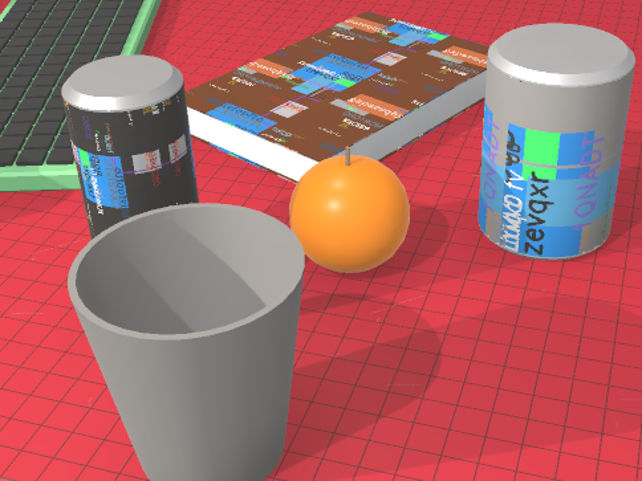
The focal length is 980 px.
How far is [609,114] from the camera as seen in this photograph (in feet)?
1.60

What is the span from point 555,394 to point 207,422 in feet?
0.55

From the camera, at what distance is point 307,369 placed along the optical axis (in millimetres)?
468

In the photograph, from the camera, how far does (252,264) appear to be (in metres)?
0.41

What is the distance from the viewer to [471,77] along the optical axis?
0.68 metres

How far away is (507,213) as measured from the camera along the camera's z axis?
1.724 feet

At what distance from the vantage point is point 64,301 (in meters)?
0.52

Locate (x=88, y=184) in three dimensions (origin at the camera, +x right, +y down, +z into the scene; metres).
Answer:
(-0.104, -0.025, 0.442)

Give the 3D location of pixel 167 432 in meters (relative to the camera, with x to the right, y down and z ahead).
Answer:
(-0.058, 0.073, 0.375)

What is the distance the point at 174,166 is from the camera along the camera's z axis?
44.0 cm

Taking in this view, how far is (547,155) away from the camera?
495 mm

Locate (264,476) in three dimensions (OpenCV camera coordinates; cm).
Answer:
(-2.4, 9.8, 41.1)

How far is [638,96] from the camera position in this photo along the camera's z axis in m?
0.70
